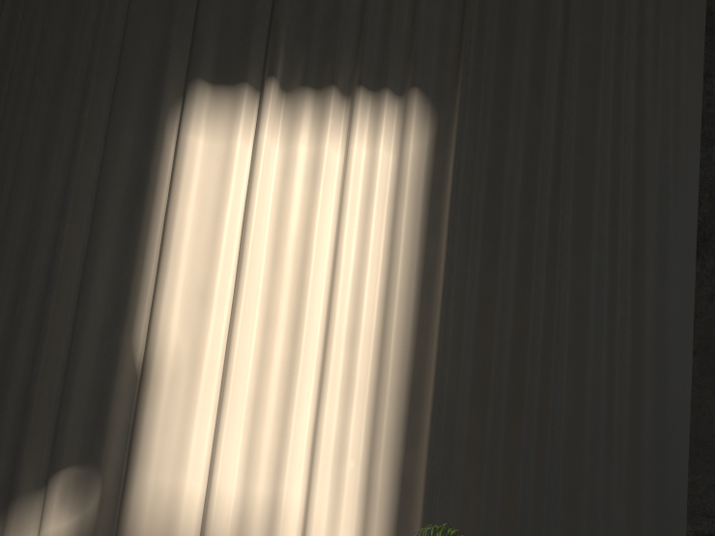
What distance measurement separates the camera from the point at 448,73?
6239 mm

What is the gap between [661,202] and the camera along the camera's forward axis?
5.73 m

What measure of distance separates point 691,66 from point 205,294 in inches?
144

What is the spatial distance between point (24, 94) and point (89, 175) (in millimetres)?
865

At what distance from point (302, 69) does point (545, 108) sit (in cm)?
174

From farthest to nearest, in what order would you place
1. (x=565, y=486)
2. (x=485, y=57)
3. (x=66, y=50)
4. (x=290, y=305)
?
(x=66, y=50) → (x=485, y=57) → (x=290, y=305) → (x=565, y=486)

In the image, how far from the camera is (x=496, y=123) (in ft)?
19.9

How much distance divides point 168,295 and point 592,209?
2916mm

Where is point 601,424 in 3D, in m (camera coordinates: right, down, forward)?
(1.54, 0.99, 5.31)

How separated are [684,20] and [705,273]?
5.79 ft

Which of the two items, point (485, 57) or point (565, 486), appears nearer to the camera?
point (565, 486)

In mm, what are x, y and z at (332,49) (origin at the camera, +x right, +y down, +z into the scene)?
(-179, -1541, 6348)

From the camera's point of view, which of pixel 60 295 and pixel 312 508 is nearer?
pixel 312 508

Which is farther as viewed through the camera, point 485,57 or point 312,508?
point 485,57

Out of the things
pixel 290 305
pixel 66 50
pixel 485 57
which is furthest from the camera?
pixel 66 50

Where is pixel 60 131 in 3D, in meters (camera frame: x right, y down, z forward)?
(-2.19, -0.99, 6.40)

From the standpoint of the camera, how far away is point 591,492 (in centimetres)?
518

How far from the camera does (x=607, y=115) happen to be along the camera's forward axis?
599cm

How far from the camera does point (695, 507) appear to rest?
5.24m

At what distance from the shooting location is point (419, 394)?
5.52 metres

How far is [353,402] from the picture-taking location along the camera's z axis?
217 inches

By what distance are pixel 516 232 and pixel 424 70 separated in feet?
4.47

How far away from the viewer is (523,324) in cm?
554
